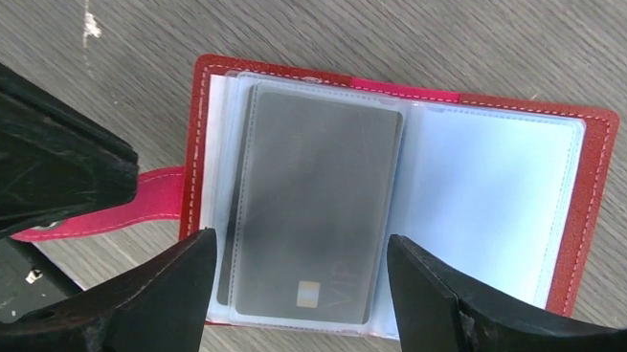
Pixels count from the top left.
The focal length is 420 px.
Please check if the fingers are aligned to the paler grey card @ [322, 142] within 10 mm. True or false? Answer: false
Compute the depth of the paler grey card in camera coordinates. I need it in mm. Answer: 151
